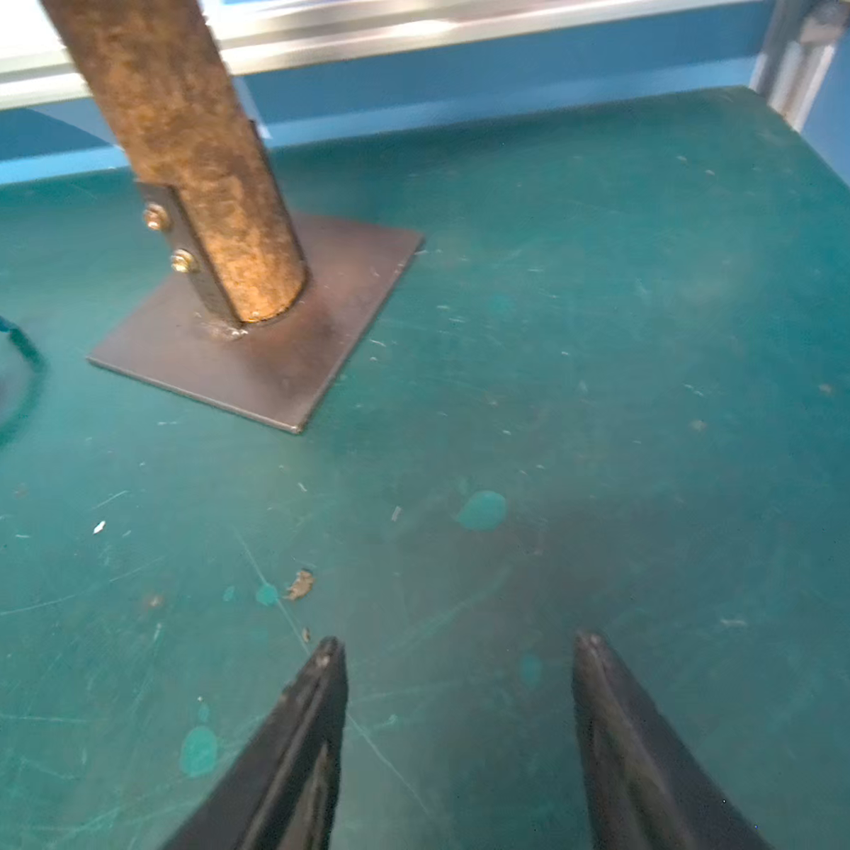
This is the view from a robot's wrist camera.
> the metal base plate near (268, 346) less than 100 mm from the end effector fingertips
No.
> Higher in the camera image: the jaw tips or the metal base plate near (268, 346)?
The metal base plate near (268, 346).
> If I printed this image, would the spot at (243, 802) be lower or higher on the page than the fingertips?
Lower.
